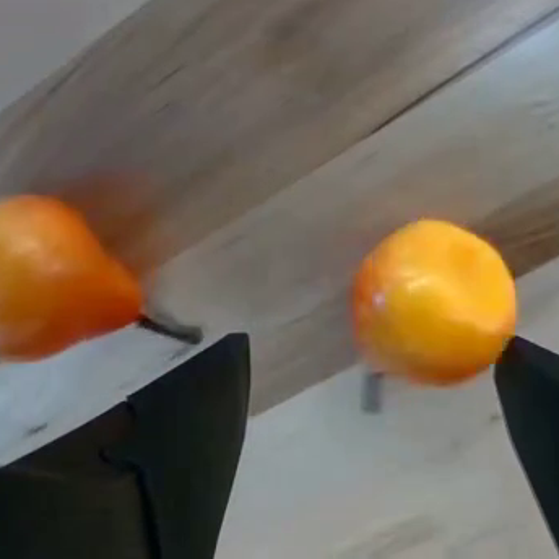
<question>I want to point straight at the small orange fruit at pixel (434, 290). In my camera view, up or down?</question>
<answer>up</answer>
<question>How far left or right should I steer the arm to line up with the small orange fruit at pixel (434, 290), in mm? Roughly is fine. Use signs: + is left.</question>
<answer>-10</answer>
